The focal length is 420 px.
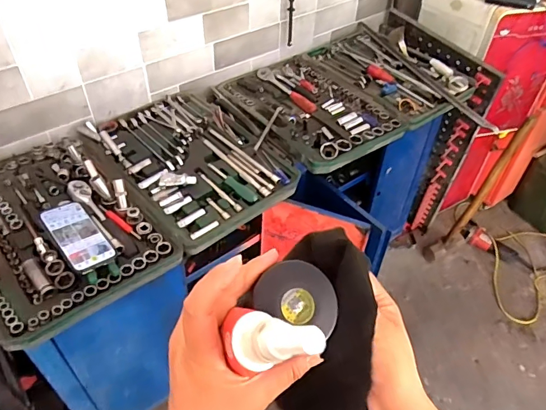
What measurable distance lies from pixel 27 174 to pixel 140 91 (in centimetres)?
34.1

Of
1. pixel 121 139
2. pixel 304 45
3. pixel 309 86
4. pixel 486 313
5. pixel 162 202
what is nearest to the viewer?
pixel 162 202

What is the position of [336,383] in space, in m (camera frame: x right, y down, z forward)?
(0.049, 0.138, 0.327)

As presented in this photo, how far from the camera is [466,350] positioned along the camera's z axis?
1493 millimetres

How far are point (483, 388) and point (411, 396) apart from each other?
1.321m

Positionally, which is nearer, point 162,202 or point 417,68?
point 162,202

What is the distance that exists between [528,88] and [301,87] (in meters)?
0.909

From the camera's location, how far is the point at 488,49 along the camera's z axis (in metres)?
1.396

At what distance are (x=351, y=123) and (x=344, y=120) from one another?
0.068 ft

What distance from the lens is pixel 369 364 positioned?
315 millimetres

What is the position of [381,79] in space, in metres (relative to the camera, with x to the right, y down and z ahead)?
(0.323, -0.373, 1.269)

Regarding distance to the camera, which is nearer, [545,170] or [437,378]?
[437,378]

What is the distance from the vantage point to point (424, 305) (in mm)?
1669

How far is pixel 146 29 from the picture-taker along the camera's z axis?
1.005 metres

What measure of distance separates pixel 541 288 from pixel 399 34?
44.81 inches

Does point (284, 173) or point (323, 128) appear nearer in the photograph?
point (284, 173)

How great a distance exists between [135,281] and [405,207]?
47.92 inches

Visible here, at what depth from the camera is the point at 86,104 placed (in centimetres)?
101.0

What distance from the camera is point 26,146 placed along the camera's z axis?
95.3 centimetres

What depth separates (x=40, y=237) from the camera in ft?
2.549

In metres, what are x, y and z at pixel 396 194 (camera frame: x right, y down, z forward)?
(0.448, -0.039, 1.540)

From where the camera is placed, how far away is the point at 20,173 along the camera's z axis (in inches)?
35.52

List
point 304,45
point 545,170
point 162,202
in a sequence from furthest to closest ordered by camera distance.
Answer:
1. point 545,170
2. point 304,45
3. point 162,202
